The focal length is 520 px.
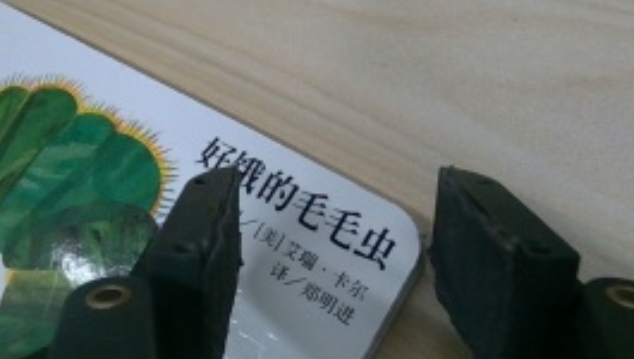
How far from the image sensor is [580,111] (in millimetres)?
117

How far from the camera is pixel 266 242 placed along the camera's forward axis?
0.128 m

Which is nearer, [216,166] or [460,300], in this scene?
[460,300]

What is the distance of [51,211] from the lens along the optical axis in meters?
0.147

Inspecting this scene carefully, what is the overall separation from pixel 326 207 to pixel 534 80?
0.057 m

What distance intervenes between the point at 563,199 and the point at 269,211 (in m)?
0.067

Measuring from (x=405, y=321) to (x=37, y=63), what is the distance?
0.144 m

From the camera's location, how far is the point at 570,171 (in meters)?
0.114

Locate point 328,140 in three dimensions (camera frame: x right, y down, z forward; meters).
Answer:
(0.003, -0.010, 0.133)

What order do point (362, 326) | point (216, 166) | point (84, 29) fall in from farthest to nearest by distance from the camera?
point (84, 29)
point (216, 166)
point (362, 326)

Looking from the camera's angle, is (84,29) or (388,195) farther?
(84,29)

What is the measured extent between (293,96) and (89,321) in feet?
0.295

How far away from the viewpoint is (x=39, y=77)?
0.546 feet

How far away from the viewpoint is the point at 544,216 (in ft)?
0.369

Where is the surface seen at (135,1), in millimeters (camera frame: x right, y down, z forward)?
(-61, -60, 170)

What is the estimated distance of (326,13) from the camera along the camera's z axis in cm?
14.6

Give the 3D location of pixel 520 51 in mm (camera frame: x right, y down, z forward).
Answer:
(48, -31, 126)

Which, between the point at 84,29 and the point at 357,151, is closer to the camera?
the point at 357,151

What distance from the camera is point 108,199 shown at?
143 mm

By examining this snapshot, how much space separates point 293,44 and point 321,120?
0.087ft

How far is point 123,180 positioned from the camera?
0.473 ft

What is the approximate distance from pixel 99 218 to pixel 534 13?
0.412 ft

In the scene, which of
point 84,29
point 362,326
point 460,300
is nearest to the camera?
point 460,300
